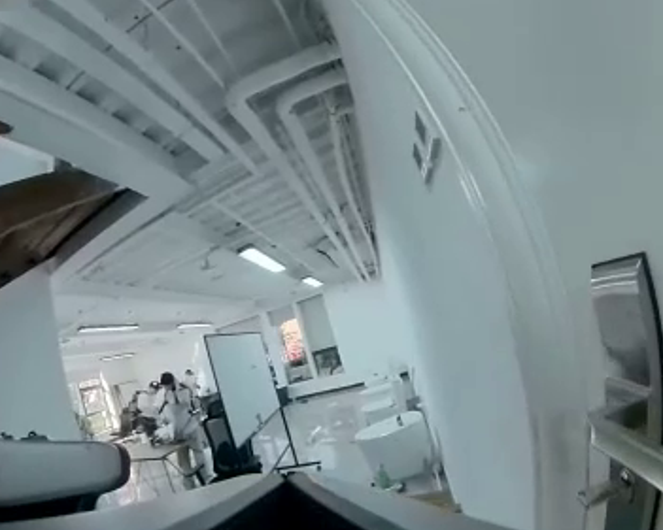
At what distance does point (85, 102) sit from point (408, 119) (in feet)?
4.881

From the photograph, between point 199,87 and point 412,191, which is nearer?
point 412,191

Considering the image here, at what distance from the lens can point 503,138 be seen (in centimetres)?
33.5

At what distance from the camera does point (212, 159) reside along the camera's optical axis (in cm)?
157.1

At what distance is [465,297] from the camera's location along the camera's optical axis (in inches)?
27.40

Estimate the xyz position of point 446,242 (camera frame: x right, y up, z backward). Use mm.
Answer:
(295, 65, -743)

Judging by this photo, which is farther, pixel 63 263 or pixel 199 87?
pixel 63 263

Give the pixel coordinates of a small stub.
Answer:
(597,493)

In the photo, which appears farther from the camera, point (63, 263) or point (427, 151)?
point (63, 263)

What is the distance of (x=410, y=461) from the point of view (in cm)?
205.5

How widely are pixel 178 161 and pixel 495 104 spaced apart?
75.04 inches

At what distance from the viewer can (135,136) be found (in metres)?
1.382

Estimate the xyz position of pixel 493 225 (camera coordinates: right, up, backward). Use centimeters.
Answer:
(23.1, 6.4, -40.1)

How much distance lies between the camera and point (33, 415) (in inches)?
47.93

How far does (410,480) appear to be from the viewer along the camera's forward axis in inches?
77.43

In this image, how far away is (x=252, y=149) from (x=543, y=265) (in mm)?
1709

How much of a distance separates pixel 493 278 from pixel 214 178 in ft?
5.861

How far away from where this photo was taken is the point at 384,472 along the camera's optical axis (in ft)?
6.618

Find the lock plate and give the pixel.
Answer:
[626,414]
